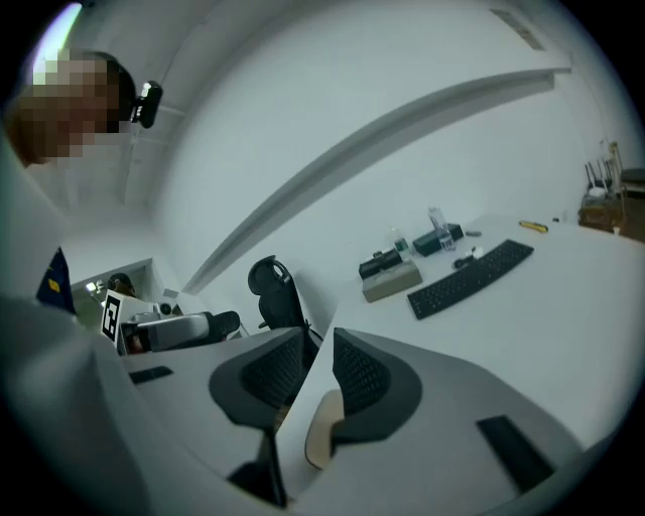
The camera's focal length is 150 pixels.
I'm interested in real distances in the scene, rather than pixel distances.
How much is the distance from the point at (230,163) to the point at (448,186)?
My estimate is 1.436 metres.
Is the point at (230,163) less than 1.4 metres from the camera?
Yes
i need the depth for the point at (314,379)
0.365 metres, roughly.
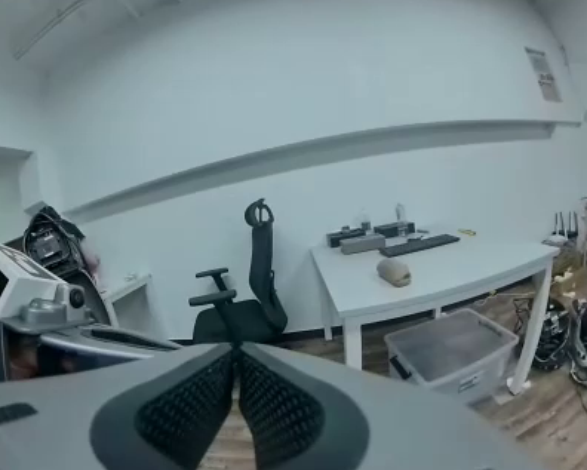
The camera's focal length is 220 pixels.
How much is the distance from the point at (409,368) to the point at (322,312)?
My estimate is 0.847 metres.
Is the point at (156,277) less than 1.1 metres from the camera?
No
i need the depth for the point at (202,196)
1.572 metres, roughly.
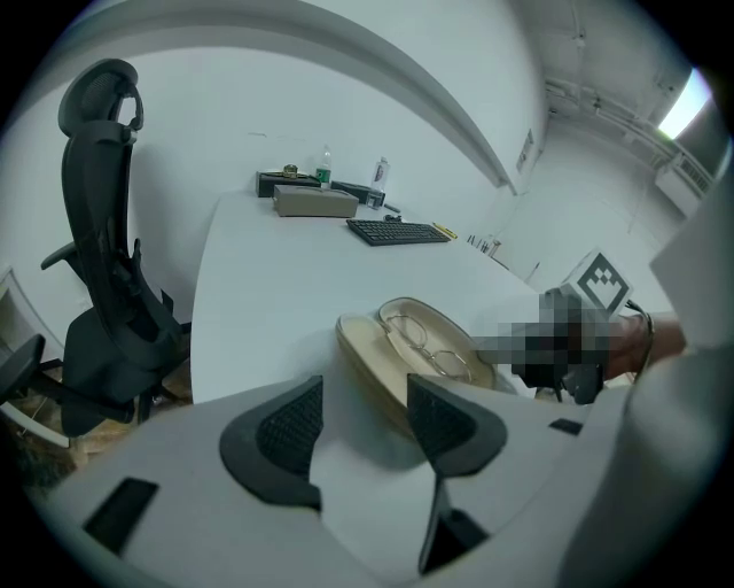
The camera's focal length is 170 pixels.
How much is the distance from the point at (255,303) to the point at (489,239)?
My estimate is 3.055 metres.
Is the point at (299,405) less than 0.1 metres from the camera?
Yes
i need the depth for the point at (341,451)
0.104 metres, roughly.
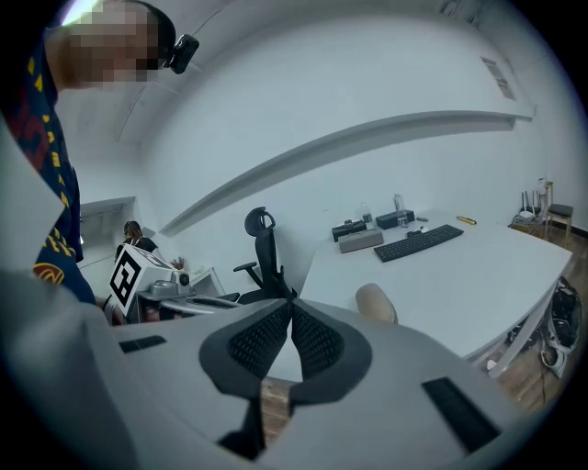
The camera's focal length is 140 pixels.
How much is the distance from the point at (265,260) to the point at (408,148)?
My estimate is 1.299 metres.
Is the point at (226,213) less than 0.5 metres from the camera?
No
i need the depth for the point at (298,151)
0.966 metres, roughly.
